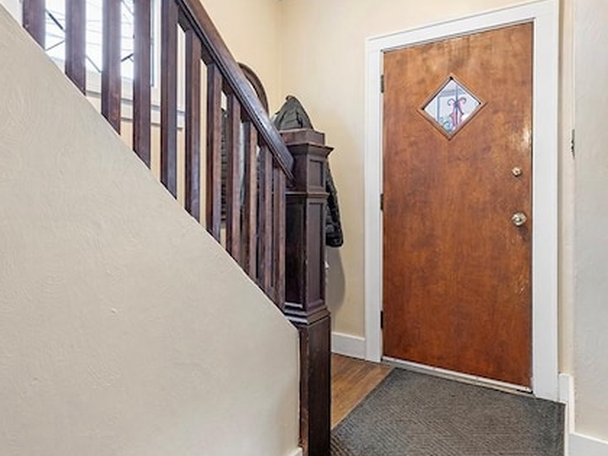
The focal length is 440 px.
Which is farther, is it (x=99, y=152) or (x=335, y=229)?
(x=335, y=229)

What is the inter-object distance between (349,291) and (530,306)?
1.03 metres

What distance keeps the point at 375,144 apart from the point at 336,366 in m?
1.38

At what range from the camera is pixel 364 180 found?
2.74 meters

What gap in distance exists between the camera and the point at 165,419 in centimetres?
108

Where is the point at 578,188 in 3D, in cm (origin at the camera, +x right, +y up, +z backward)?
(101, 15, -163)

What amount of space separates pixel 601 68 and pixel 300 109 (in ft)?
5.16

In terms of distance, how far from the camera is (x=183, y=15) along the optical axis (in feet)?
3.58

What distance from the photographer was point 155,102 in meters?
2.15

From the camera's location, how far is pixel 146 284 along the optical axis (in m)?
1.00

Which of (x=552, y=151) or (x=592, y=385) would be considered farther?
(x=552, y=151)

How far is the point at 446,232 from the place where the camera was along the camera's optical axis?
2484 mm

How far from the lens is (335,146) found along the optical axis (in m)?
2.84

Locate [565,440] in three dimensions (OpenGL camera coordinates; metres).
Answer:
(1.05, -0.85, -1.85)

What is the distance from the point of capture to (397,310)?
8.78 feet

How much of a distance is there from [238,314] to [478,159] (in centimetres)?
169

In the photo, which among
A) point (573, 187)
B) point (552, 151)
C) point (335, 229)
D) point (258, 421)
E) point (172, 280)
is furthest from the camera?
point (335, 229)

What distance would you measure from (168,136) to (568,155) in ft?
6.43

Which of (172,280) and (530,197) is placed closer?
(172,280)

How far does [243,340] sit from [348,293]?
1.62m

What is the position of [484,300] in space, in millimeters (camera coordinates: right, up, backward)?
(968, -384, -2405)

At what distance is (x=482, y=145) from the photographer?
2.36 meters

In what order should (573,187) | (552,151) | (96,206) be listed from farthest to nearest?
(552,151) → (573,187) → (96,206)
